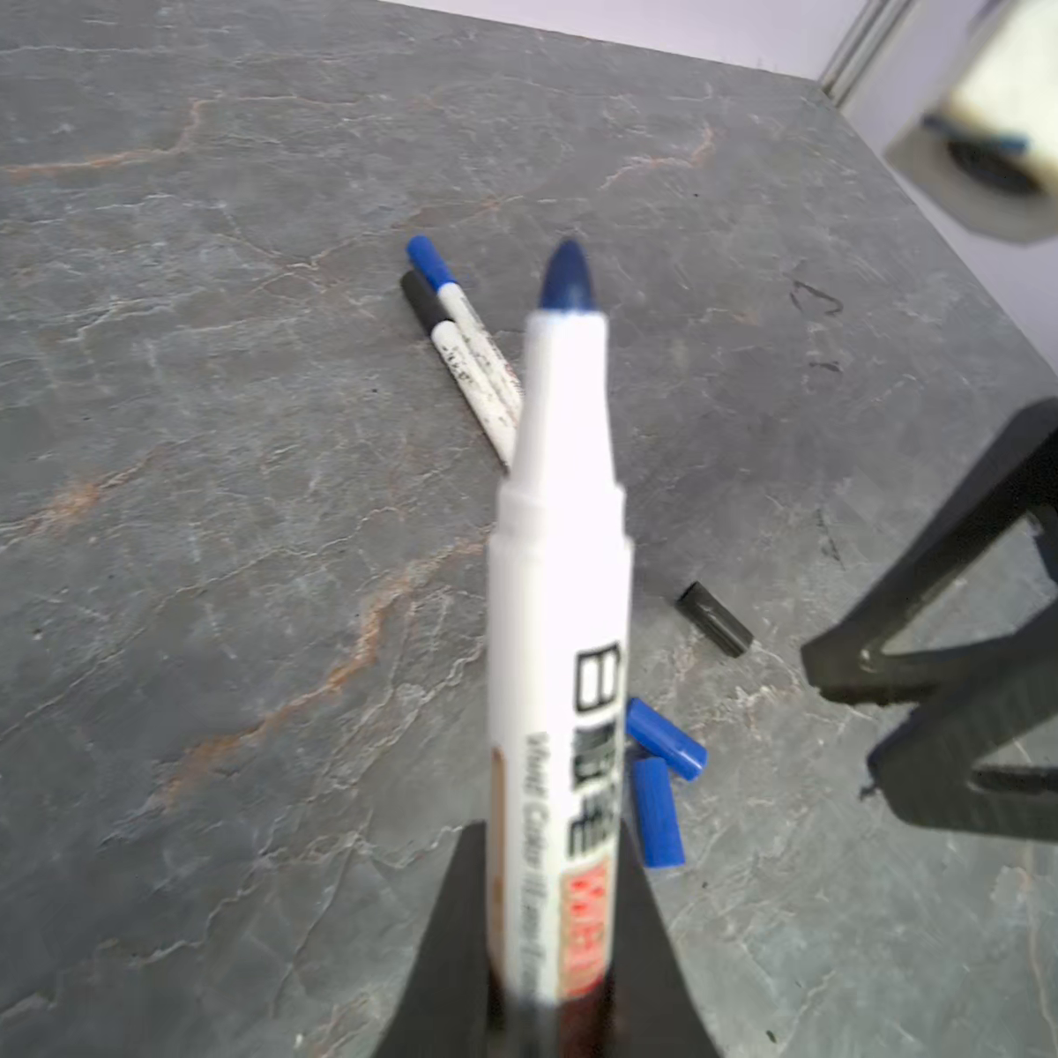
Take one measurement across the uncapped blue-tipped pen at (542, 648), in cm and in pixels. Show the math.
Physical size ≈ 1.3 cm
Opposite edges: (488, 648), (628, 650)
Size in the image = √((628 − 488)² + (650 − 648)²) = 140 px
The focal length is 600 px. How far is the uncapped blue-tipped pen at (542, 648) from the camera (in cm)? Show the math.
Distance = focal length × physical size ÷ size in the image = 600 × 1.3 ÷ 140 = 5.6 cm
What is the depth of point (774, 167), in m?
0.51
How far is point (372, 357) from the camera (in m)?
0.28
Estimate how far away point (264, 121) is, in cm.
33.7
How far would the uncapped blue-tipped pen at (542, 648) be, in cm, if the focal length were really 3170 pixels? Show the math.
Distance = focal length × physical size ÷ size in the image = 3170 × 1.3 ÷ 140 = 29.4 cm
